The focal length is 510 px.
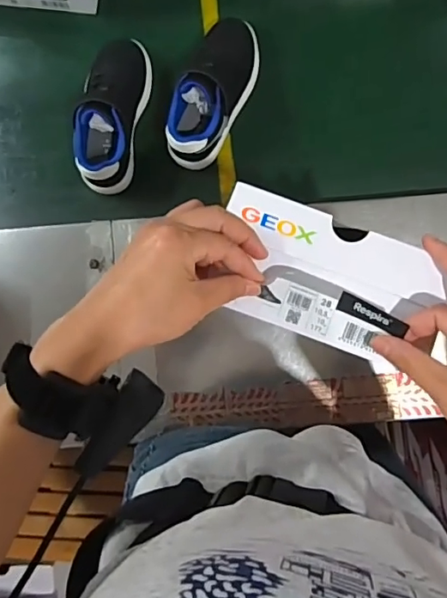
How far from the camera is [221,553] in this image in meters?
0.214

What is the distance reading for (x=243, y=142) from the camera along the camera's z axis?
63.7 cm

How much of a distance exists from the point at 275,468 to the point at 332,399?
0.794 ft

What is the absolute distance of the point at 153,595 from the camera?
0.196 meters

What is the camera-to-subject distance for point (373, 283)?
38.6cm

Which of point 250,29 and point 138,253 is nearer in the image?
point 138,253

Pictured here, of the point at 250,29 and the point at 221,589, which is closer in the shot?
the point at 221,589

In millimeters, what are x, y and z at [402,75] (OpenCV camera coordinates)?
(251, -313, 673)

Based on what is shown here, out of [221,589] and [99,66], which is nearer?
[221,589]

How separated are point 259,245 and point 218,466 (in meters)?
0.183

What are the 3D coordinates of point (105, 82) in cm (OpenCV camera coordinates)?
(-13.9, -25.6, 57.7)

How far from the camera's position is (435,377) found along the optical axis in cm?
34.1

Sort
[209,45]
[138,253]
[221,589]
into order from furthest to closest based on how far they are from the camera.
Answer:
[209,45]
[138,253]
[221,589]

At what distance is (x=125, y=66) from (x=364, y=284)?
41.4 centimetres

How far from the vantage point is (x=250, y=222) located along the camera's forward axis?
38.1cm

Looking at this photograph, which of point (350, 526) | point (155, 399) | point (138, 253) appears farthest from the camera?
point (155, 399)

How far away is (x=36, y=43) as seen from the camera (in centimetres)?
66.4

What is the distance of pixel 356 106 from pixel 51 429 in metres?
0.556

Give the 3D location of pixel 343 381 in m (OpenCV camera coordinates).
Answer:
(0.144, 0.095, 0.618)

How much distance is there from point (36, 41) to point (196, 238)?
1.676ft

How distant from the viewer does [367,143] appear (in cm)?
65.3

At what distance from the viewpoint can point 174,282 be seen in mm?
332
